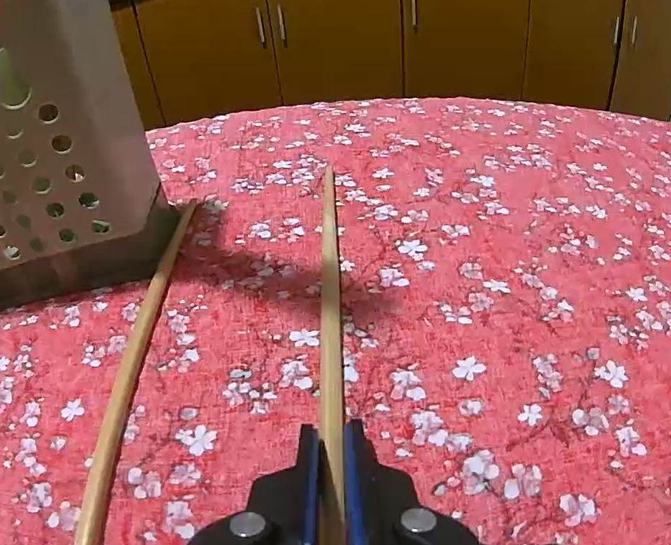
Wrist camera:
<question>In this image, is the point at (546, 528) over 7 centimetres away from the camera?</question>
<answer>Yes</answer>
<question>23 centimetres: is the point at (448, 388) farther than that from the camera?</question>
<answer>No</answer>
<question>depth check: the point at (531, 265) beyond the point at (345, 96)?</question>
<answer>No</answer>
